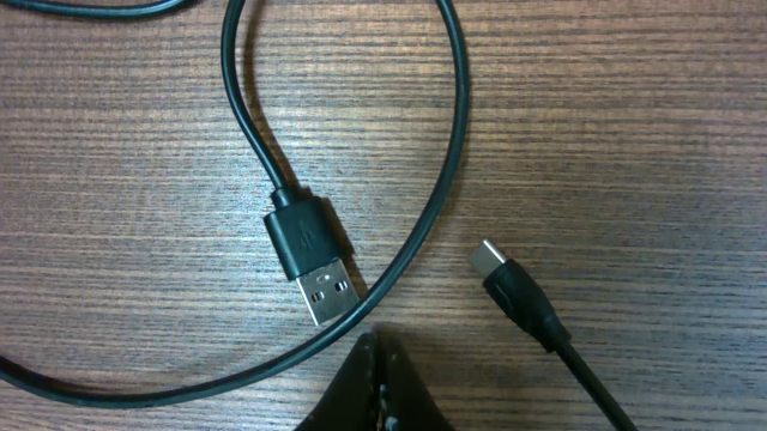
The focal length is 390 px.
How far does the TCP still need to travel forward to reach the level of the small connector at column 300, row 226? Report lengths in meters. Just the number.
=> 0.013
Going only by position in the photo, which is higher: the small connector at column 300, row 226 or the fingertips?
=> the small connector at column 300, row 226
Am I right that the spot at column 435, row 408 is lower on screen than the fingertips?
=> yes
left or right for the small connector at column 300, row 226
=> left
